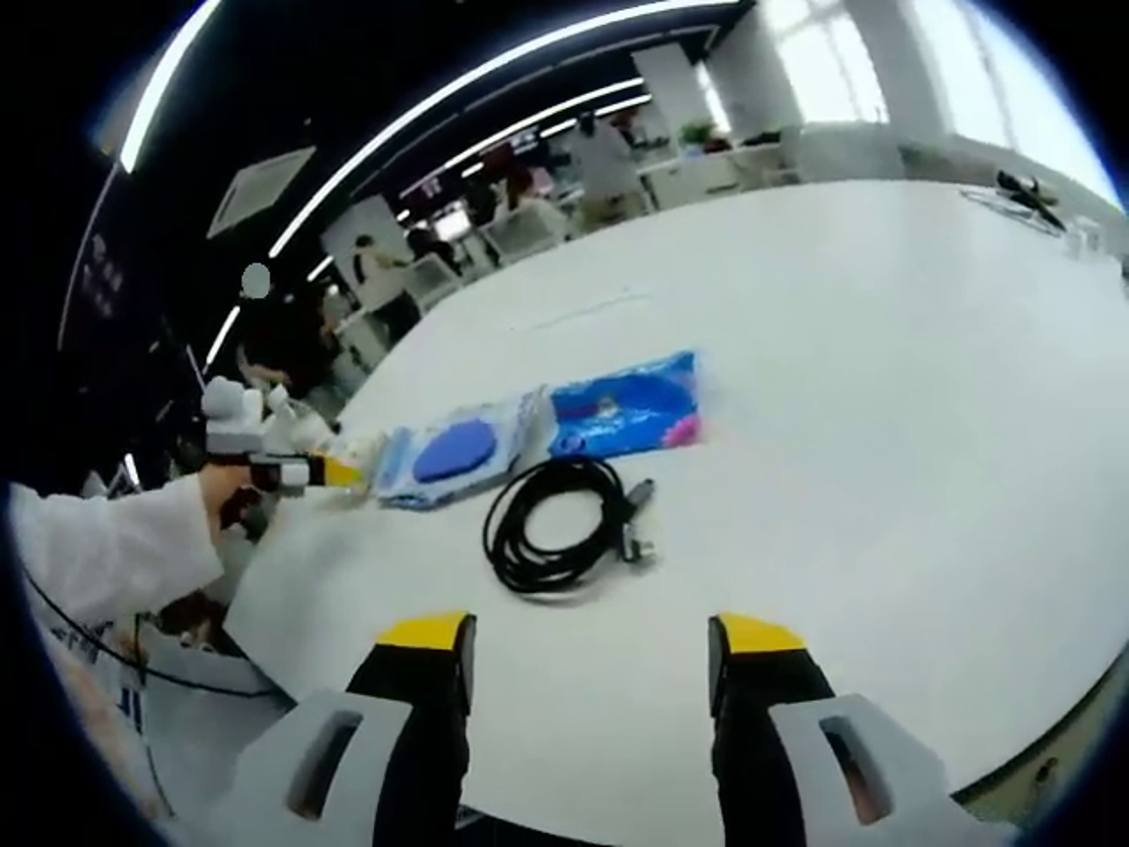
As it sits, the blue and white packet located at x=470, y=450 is 21 mm tall.
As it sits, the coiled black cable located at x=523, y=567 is 19 mm tall.
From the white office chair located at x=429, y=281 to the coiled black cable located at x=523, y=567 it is 2968 mm.
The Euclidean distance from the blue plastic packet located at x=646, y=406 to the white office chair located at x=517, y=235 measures 2423 mm.
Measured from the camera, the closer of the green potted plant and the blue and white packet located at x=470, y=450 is the blue and white packet.
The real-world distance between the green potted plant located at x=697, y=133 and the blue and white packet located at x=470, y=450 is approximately 3668 mm.
